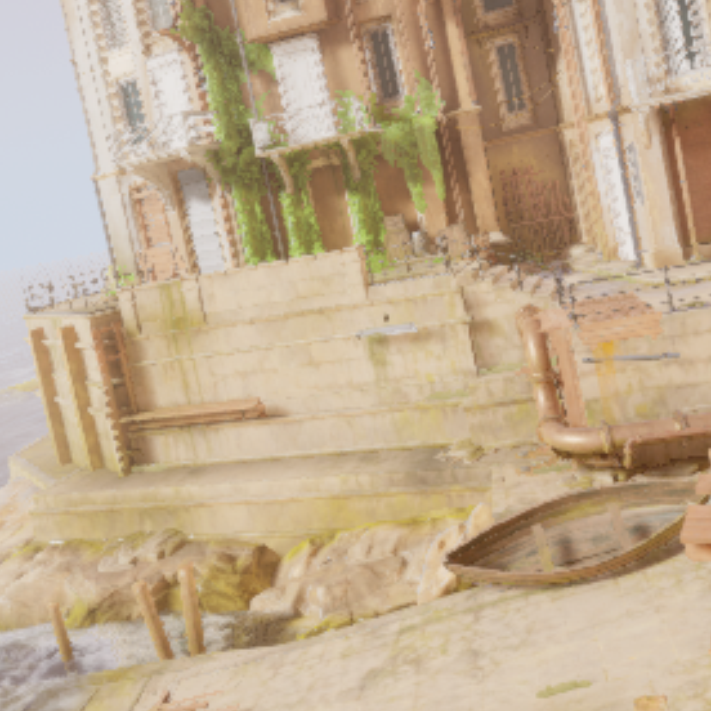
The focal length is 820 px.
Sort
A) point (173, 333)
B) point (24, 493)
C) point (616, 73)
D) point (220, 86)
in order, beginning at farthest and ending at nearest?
1. point (24, 493)
2. point (220, 86)
3. point (173, 333)
4. point (616, 73)

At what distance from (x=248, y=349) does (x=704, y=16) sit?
614 inches

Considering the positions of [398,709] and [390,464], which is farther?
[390,464]

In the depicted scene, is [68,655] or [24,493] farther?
[24,493]

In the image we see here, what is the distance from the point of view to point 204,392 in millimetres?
25252

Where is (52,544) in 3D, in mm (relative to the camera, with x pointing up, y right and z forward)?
(-5467, -9055, 25005)

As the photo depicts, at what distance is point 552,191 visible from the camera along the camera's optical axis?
2816cm

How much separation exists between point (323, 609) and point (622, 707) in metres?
8.89

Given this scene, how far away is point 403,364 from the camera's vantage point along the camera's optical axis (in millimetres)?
22983

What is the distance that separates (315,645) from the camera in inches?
727

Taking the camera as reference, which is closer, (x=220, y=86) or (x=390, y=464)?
(x=390, y=464)

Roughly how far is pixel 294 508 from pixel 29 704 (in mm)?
7655

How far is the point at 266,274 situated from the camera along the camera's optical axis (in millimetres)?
23740

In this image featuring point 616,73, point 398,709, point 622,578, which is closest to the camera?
point 398,709

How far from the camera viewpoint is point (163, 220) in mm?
30263

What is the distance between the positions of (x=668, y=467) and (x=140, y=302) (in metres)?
15.6

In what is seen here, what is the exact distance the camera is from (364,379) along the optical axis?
23465mm

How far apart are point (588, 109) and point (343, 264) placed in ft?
31.5

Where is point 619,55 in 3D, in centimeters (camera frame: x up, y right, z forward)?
(835, 723, 2215)

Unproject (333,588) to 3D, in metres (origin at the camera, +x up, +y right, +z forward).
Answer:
(-5.44, -0.58, 20.60)

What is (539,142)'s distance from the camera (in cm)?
2789

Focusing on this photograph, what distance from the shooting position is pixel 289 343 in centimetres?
2378

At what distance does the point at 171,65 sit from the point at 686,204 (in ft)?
58.0
